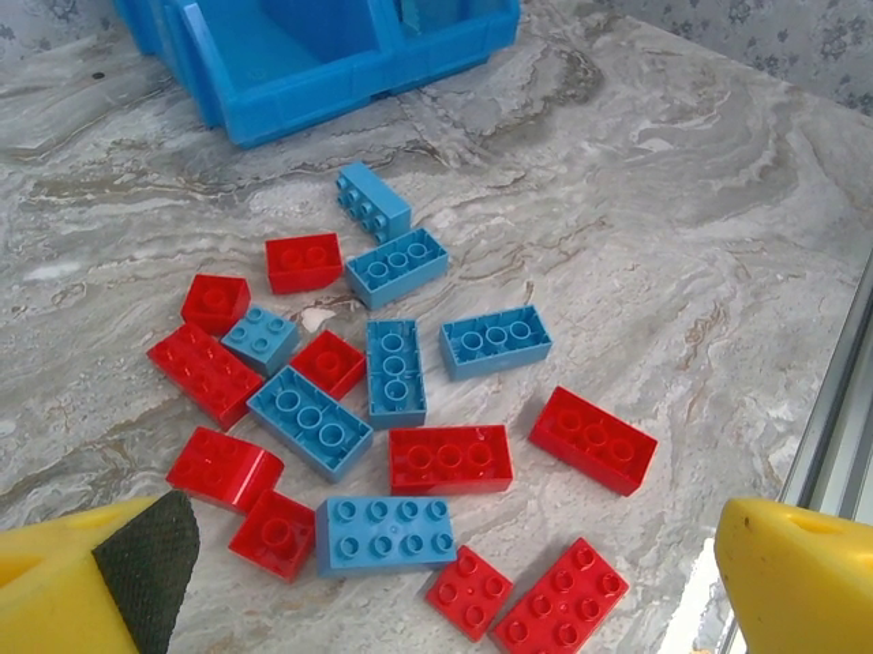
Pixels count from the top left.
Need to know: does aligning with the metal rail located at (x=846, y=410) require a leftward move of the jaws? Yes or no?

No

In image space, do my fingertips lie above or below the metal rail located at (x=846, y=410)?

Below.

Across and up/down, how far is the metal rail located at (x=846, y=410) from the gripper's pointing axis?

Right: 266 millimeters, down: 131 millimeters.

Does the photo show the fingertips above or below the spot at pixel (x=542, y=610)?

Above.

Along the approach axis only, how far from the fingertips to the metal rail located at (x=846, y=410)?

Approximately 230 millimeters.

